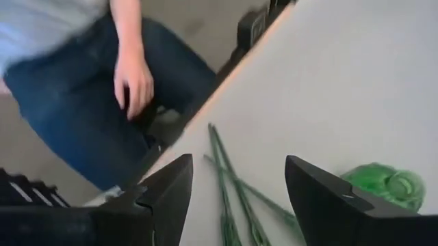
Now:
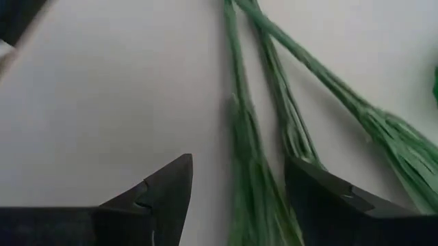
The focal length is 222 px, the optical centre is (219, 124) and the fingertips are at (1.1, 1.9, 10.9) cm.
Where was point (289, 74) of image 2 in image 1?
[252, 202]
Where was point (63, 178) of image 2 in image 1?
out of view
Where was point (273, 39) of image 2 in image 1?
[244, 188]
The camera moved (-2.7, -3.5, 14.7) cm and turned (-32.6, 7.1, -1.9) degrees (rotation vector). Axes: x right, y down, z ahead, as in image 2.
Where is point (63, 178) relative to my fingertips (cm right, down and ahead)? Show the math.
Match in image 1: out of view, so can't triangulate
Depth ≈ 11.8 cm
Right of the camera ≈ -8.5 cm
Down from the camera ≈ 2.9 cm
Offset = (right, down, depth) - fingertips = (-8.5, 2.9, 11.8) - (1.1, 1.9, 10.9) = (-9.6, 1.0, 0.9) cm
Between the fingers? no
